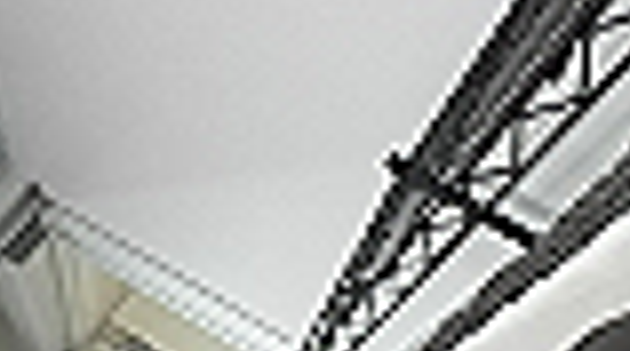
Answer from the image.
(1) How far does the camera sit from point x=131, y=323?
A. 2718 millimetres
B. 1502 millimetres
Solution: A. 2718 millimetres
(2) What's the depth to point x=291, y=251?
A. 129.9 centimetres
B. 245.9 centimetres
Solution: A. 129.9 centimetres
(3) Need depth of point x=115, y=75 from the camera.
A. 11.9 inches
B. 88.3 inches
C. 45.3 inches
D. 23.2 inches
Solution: C. 45.3 inches
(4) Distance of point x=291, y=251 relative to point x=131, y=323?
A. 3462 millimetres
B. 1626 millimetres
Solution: B. 1626 millimetres
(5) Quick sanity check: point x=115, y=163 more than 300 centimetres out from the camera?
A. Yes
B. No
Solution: B. No
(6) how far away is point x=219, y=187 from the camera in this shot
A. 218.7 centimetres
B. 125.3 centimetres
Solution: B. 125.3 centimetres
